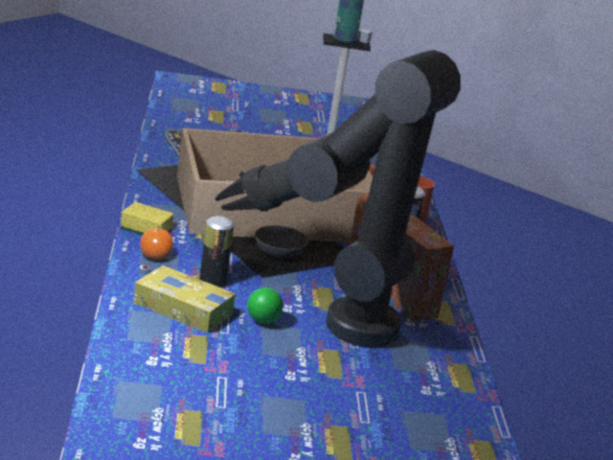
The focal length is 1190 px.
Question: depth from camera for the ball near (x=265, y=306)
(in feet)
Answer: 7.1 ft.

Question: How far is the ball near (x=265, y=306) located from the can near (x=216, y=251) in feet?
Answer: 0.5 ft.

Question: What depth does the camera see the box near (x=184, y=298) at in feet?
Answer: 7.1 ft.

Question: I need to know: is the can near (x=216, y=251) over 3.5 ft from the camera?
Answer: Yes.

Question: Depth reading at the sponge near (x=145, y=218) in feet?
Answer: 8.0 ft.

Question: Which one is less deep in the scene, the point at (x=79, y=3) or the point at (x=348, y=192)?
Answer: The point at (x=348, y=192).

